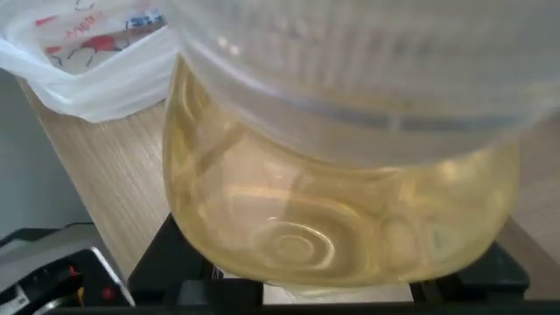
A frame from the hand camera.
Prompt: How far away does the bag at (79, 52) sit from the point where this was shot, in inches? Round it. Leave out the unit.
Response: 17

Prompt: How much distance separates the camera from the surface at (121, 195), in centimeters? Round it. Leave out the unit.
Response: 36

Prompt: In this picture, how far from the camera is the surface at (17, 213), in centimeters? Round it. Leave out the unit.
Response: 95

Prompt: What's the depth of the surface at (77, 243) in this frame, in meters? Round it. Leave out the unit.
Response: 0.89

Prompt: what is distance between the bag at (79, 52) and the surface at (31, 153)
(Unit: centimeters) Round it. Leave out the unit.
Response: 90

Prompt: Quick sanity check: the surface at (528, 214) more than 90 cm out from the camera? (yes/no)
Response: no

